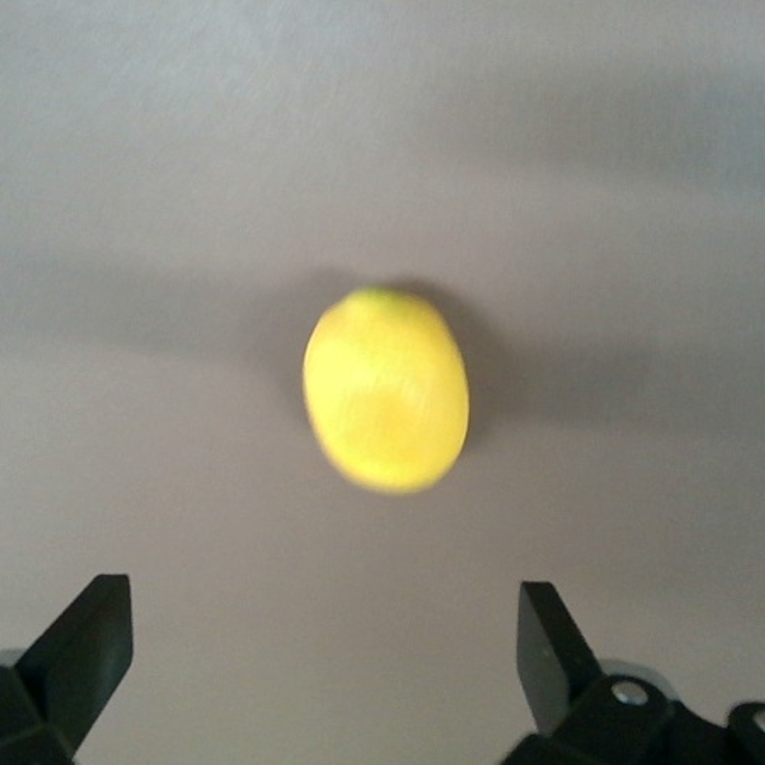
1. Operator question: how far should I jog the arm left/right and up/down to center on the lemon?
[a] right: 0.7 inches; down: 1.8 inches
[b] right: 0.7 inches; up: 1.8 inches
b
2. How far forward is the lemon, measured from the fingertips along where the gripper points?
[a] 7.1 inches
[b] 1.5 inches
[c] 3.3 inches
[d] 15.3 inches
c
